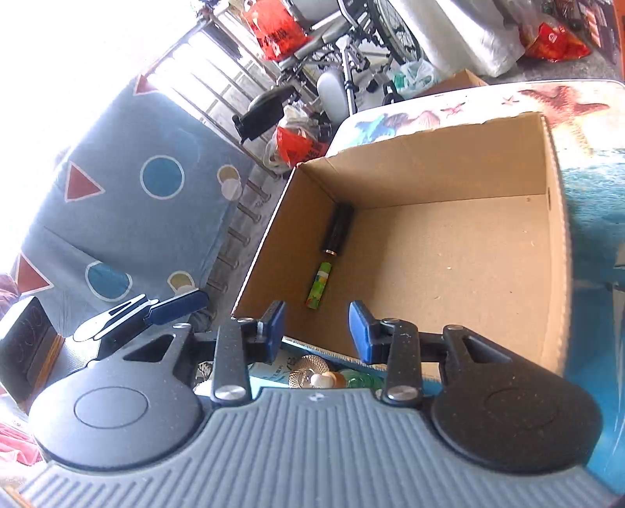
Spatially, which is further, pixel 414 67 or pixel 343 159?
pixel 414 67

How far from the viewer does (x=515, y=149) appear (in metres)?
0.245

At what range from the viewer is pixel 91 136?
3.226ft

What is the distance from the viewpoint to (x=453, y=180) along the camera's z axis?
0.329 meters

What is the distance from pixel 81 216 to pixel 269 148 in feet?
3.544

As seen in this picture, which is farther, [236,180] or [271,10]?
[236,180]

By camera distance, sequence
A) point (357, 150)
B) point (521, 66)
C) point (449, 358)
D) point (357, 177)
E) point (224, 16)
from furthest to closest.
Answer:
1. point (224, 16)
2. point (521, 66)
3. point (357, 177)
4. point (357, 150)
5. point (449, 358)

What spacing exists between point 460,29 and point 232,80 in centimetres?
131.5

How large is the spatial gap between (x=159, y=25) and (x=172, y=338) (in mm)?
2145

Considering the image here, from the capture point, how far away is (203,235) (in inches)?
55.34

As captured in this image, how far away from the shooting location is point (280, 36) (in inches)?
44.85

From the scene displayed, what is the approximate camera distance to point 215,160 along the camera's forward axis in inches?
57.23

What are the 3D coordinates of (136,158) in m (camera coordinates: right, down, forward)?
(-0.843, -0.372, 1.150)

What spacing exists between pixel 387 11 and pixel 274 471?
1.682 metres

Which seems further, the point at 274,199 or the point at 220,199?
the point at 274,199

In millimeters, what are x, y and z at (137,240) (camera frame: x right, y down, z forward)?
(-814, 10, 1160)

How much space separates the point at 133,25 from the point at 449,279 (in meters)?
2.132

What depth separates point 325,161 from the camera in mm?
395

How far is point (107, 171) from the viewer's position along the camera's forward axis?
1.055 metres

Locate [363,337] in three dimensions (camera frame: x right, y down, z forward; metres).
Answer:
(0.017, 0.035, 0.097)

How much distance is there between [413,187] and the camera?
37.1 centimetres

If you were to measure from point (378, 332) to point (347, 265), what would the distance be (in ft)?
1.063

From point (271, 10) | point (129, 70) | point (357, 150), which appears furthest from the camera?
point (129, 70)
